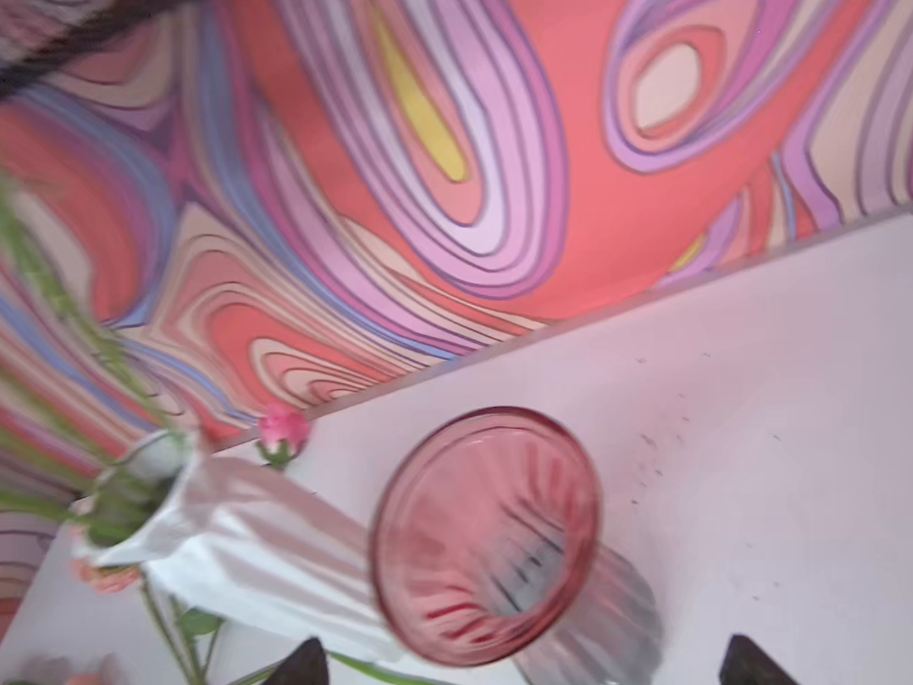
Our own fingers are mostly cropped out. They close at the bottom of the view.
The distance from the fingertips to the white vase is 212mm.
